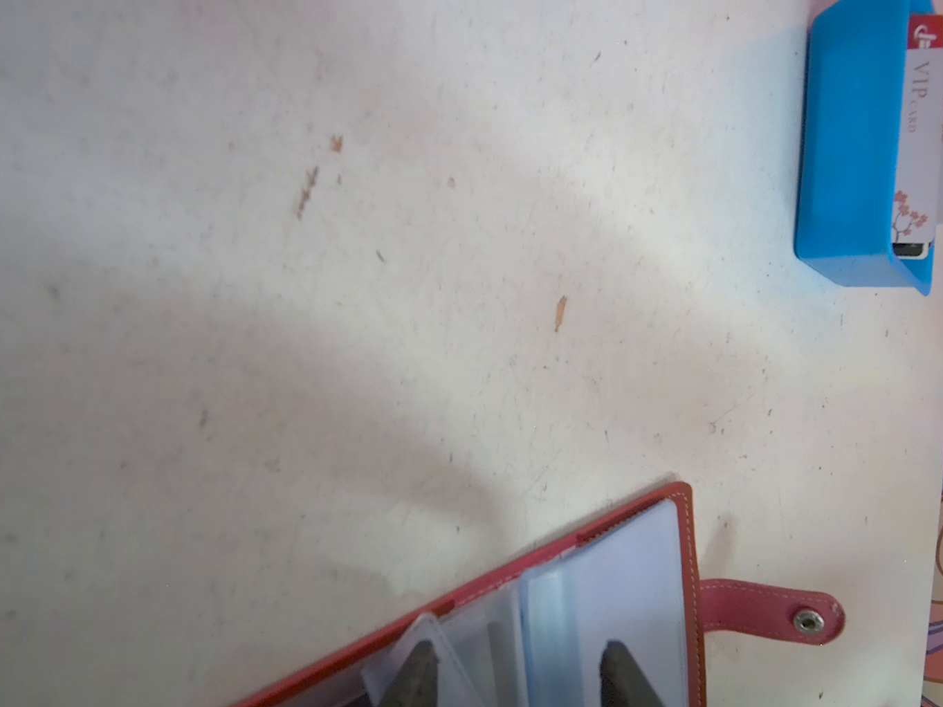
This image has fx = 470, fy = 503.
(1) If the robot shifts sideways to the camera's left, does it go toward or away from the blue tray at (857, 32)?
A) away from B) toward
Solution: A
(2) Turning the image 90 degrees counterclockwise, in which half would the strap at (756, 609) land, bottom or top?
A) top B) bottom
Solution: A
